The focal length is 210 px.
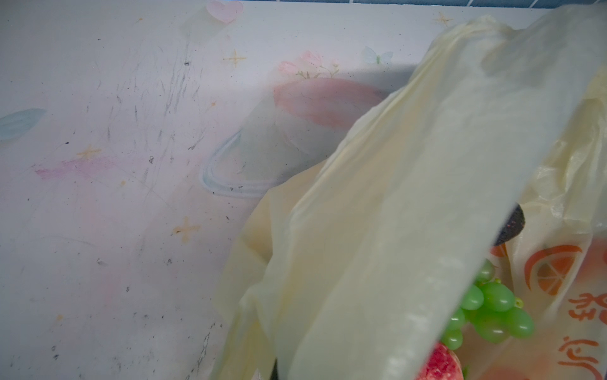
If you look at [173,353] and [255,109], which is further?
[255,109]

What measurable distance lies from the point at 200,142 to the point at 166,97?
2.93 inches

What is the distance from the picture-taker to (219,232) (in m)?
0.199

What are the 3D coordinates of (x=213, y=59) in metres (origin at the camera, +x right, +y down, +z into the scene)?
(-0.108, -0.169, 0.273)

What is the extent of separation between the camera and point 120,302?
0.176 metres

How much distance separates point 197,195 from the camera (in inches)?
8.28

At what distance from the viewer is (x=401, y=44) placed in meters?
0.307

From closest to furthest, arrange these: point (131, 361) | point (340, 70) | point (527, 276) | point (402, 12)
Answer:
1. point (131, 361)
2. point (527, 276)
3. point (340, 70)
4. point (402, 12)

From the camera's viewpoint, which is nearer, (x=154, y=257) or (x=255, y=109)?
(x=154, y=257)

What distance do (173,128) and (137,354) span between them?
7.81 inches

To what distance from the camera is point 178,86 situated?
0.254m

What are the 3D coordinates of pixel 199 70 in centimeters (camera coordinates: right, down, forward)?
(-12.4, -15.1, 26.5)

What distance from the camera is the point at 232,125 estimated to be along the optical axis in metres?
0.240

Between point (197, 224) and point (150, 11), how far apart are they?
0.304 meters

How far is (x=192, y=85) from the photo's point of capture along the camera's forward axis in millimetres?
256

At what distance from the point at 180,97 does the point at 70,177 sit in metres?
0.132

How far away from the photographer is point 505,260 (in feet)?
0.643

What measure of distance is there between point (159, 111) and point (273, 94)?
13.1 cm

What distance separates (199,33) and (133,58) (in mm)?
88

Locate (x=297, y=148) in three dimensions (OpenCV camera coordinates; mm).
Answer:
(0, -52, 235)

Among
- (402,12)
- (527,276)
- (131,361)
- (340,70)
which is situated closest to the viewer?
(131,361)

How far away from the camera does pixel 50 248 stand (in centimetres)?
18.6

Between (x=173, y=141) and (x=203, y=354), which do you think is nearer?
(x=203, y=354)
